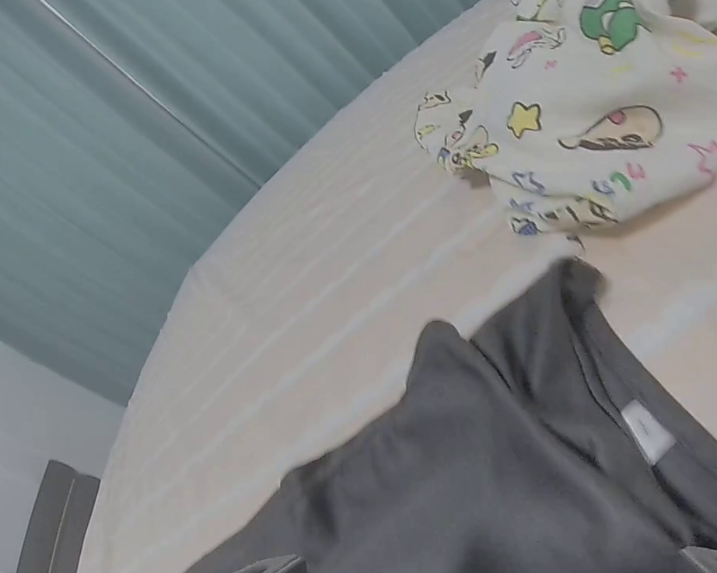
Which one is less deep in the scene, the spot at (310, 429) or the spot at (433, 106)?
=> The spot at (310, 429).
The spot at (310, 326) or the spot at (540, 43): which one is farther away from the camera?
=> The spot at (310, 326).
What distance is the spot at (618, 173) from the camera at? [millimeters]
=> ~153 mm.
